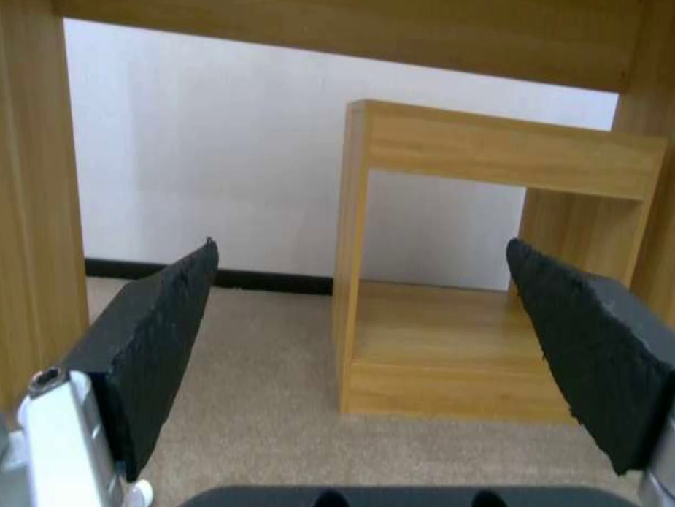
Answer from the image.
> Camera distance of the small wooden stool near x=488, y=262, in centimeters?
121.2 cm
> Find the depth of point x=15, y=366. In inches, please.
26.1 in
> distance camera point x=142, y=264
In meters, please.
1.122 m
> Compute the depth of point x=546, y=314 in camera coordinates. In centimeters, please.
10.5 cm
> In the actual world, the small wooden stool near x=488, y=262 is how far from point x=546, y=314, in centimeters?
119.8 cm
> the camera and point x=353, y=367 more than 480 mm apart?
Yes
